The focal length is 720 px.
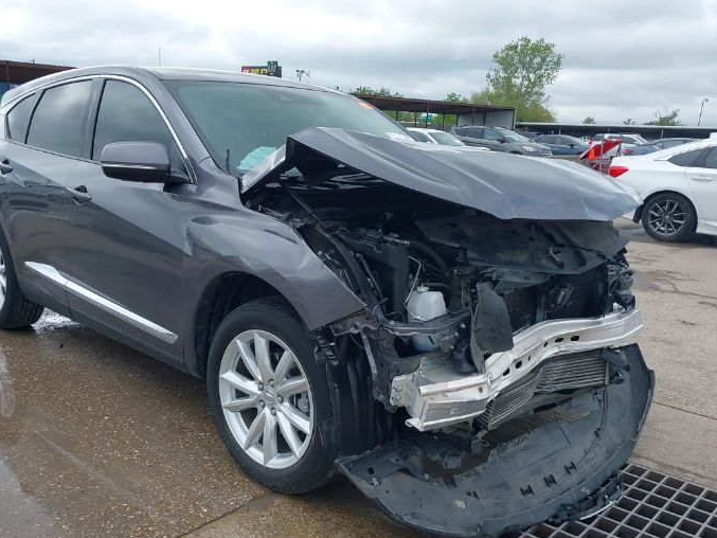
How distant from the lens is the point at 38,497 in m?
2.91

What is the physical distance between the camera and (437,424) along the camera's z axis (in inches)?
98.8

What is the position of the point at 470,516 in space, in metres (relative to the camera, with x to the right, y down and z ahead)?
(0.41, 0.91, 2.63)

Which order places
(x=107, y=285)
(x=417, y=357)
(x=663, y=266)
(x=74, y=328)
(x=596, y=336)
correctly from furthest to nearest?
(x=663, y=266) > (x=74, y=328) > (x=107, y=285) > (x=596, y=336) > (x=417, y=357)

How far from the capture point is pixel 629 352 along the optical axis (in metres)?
3.73

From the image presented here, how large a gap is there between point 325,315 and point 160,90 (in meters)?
1.73

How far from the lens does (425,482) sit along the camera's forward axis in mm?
2663

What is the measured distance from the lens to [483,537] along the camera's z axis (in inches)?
102

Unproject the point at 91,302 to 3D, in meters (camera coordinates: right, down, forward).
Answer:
(-1.49, 0.19, 3.93)

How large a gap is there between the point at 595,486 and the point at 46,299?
131 inches

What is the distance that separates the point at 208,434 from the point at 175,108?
1645mm

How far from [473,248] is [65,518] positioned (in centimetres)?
194

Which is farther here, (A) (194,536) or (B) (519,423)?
(B) (519,423)

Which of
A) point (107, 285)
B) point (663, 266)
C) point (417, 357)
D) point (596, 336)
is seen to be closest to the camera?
point (417, 357)

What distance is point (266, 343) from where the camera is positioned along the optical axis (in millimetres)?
2948

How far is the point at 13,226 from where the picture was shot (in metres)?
4.56

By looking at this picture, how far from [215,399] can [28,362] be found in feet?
6.24

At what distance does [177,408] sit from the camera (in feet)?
12.7

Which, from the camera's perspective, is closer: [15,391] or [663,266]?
[15,391]

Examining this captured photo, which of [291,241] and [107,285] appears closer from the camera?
[291,241]

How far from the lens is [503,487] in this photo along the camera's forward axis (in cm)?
280

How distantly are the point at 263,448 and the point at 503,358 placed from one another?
1.11 metres

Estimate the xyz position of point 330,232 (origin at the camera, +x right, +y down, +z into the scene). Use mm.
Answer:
(-112, -148, 2902)
